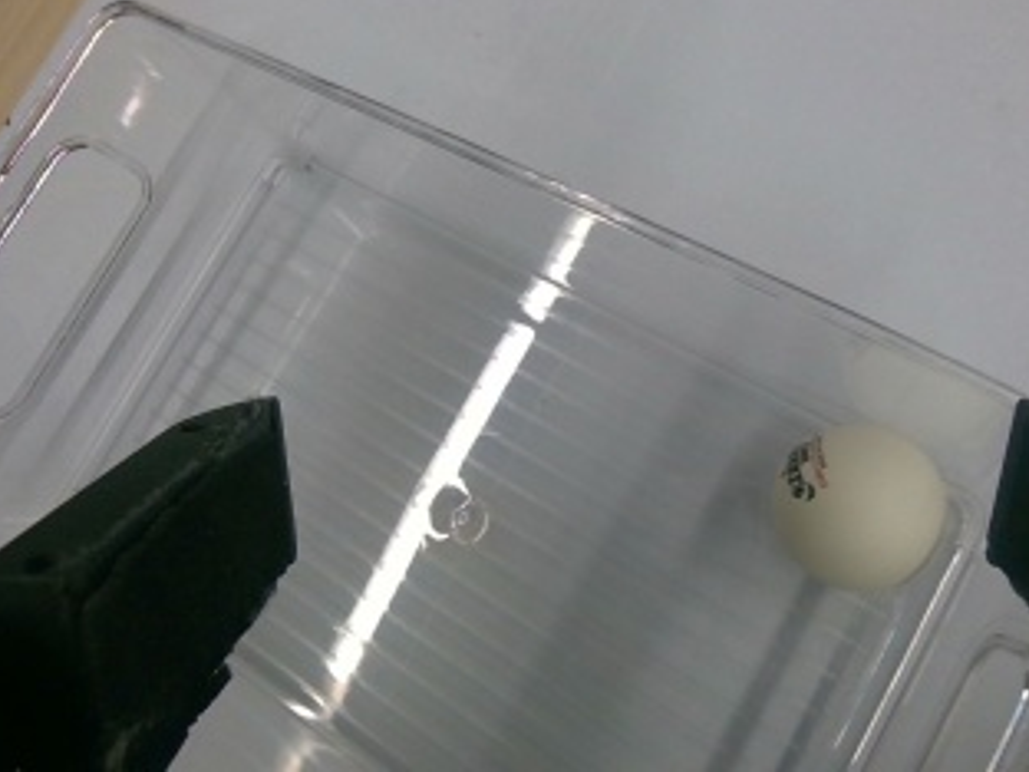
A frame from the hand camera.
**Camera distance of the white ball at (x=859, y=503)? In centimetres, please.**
16.0

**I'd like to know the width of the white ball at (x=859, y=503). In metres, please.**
0.038

